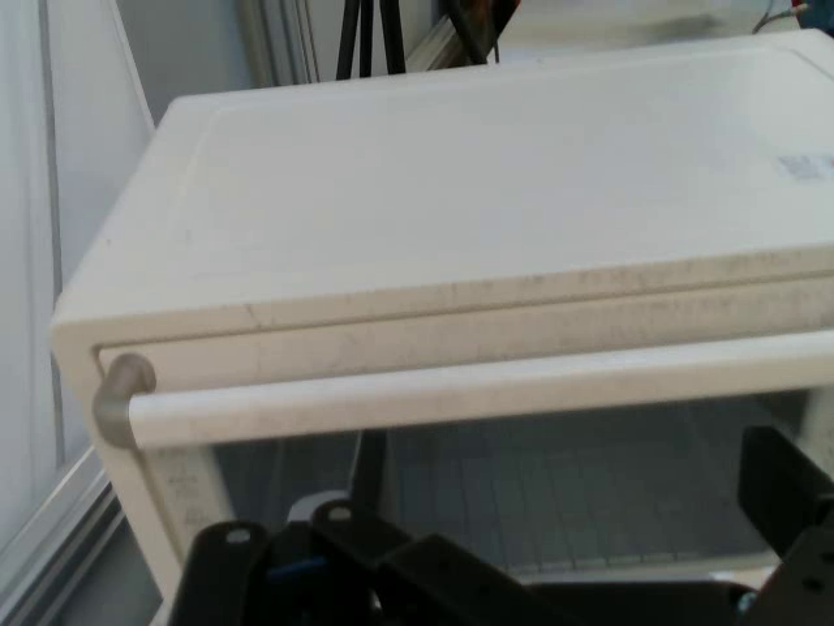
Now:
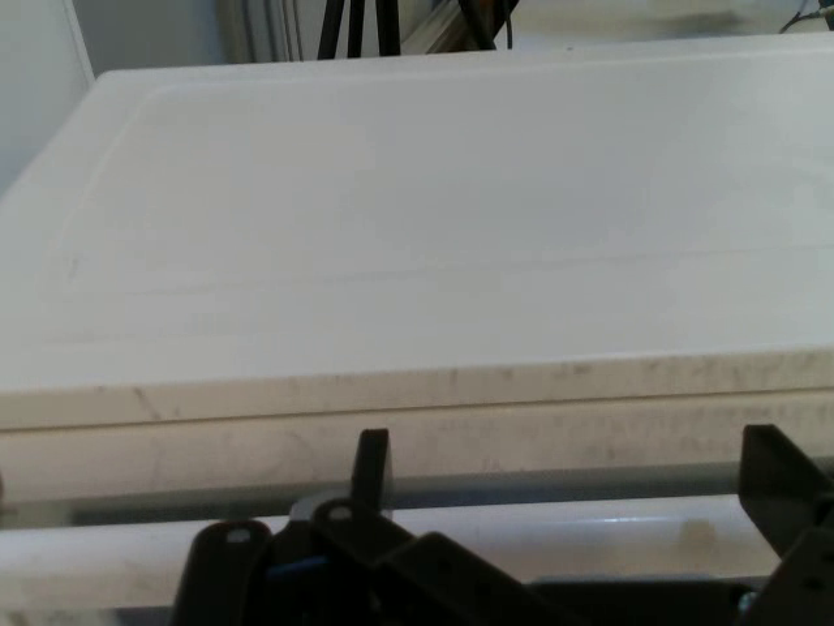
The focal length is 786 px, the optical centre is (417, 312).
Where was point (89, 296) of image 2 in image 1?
[201, 254]
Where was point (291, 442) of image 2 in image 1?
[347, 340]
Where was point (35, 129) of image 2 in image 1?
[102, 150]
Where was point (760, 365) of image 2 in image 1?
[658, 272]
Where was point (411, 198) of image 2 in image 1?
[420, 179]
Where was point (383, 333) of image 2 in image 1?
[406, 265]
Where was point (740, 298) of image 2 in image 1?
[649, 230]
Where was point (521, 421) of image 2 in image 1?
[502, 319]
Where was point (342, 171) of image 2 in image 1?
[368, 163]
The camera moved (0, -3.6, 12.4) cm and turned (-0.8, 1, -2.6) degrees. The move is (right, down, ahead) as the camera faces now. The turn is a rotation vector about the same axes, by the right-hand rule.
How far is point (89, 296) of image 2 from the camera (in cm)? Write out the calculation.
In image 1: (201, 254)
Lens distortion: small
Without the rotation = (201, 254) rotated by (0.8, -1, 2.6) degrees = (189, 233)
Shift in x = 189 - 89 = 100 px
Pixels from centre = 189 - 417 = -228 px
Depth = (focal length * move right - pixels from centre * move ahead) / shift = (786 * 0 - (-228) * 12.4) / 100 = (0 - (-2827.2)) / 100 = 2827.2 / 100 = 28.3 cm
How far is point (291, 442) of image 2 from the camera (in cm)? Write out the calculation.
In image 1: (347, 340)
Lens distortion: small
Without the rotation = (347, 340) rotated by (0.8, -1, 2.6) degrees = (332, 326)
Shift in y = 326 - 442 = -116 px
Pixels from centre = 326 - 312 = 14 px
Depth = (focal length * move down - pixels from centre * move ahead) / shift = (786 * (-3.6) - 14 * 12.4) / (-116) = (-2829.6 - 173.6) / (-116) = -3003.2 / (-116) = 25.9 cm
